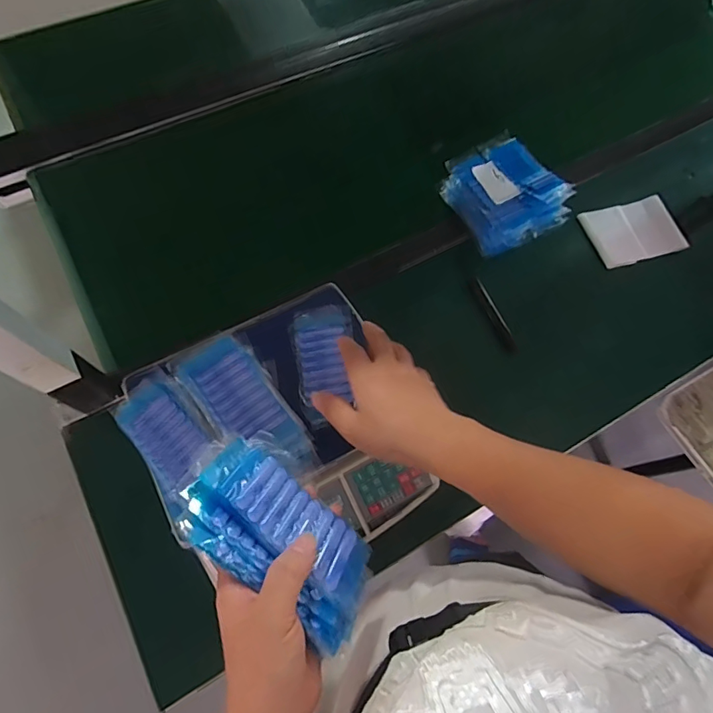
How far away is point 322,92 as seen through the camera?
2.941 ft

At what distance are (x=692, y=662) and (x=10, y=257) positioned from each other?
1971 mm

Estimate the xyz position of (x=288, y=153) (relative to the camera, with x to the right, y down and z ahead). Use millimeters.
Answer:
(-137, -408, 927)

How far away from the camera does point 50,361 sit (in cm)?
46.6

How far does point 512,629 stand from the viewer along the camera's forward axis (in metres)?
0.289

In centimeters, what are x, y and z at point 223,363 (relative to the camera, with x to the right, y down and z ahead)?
(-13.7, 0.7, 47.4)

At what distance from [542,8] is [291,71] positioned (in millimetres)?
614

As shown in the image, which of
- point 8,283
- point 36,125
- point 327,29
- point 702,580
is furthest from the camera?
point 8,283

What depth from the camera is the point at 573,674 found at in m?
0.252

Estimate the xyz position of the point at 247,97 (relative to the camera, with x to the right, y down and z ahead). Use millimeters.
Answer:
(-215, -513, 915)

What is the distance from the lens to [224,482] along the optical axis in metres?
0.308

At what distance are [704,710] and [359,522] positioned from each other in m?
0.370

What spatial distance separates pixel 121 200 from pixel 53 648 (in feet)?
4.351

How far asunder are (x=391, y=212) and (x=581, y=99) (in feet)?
2.073

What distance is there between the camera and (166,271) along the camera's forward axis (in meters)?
0.910

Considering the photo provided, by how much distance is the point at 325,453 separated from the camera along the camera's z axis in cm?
48.9

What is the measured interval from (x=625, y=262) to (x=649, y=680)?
0.678 metres

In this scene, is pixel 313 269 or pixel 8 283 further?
pixel 8 283

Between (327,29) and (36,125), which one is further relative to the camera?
(327,29)

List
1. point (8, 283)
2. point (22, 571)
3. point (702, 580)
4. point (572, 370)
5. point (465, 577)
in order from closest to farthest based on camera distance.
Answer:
1. point (702, 580)
2. point (465, 577)
3. point (572, 370)
4. point (22, 571)
5. point (8, 283)

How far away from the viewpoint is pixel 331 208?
0.932 m

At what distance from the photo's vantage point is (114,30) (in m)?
0.831
